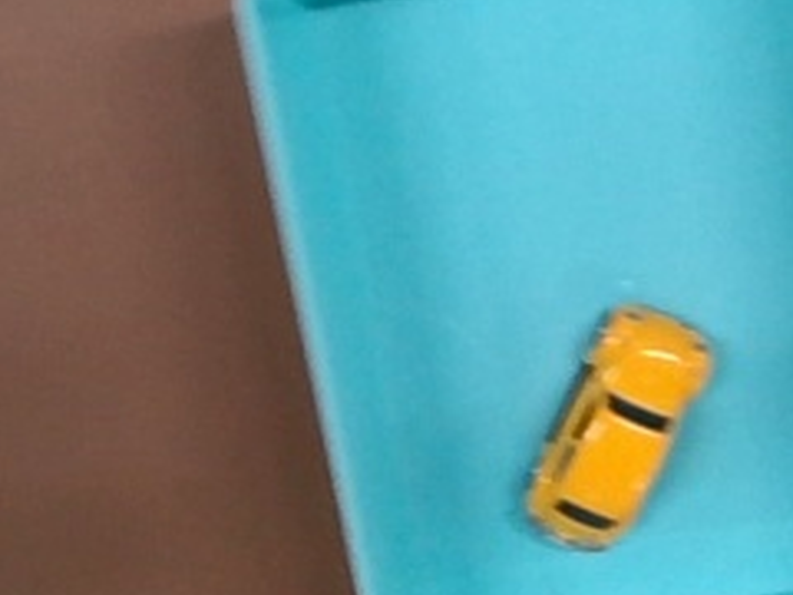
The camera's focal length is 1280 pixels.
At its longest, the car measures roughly 0.11 m.
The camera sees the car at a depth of 0.53 m.
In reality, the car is 0.05 m wide.
